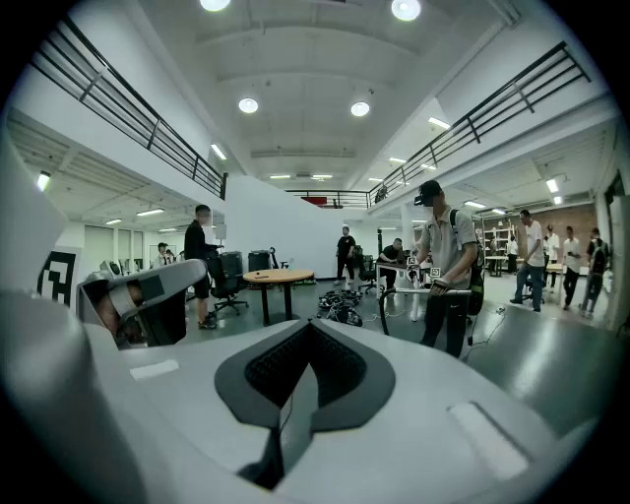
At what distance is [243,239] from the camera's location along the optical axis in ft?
13.60

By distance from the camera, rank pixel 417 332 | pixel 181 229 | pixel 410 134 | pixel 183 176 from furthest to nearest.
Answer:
pixel 181 229 > pixel 410 134 > pixel 183 176 > pixel 417 332

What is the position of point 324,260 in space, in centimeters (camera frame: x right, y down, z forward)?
(31.7, 39.8, 449.8)

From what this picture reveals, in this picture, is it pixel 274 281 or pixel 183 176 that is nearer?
pixel 274 281

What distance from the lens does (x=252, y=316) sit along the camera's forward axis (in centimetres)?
213.0

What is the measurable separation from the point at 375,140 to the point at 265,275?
567.9 centimetres

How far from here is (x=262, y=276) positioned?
5.753 ft

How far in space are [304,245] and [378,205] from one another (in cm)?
308.3

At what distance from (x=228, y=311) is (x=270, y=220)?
9.197 ft

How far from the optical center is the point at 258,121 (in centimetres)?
410.2

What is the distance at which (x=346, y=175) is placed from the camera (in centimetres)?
767.6

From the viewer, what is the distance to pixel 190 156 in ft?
8.86

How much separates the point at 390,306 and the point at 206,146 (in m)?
6.24

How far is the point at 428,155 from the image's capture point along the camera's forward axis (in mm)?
2922

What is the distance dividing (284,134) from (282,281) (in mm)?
5860

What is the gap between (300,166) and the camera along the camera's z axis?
712.9 cm

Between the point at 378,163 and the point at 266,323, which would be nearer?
the point at 266,323

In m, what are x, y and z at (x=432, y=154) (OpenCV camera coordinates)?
(2.834, -2.230, 2.631)

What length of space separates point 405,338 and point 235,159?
7.16 m

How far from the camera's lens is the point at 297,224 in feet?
14.45

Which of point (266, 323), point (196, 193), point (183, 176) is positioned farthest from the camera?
point (196, 193)

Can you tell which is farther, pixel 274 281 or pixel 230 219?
pixel 230 219

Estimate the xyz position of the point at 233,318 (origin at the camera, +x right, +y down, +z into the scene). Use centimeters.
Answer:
(-125.0, 111.2, 202.5)
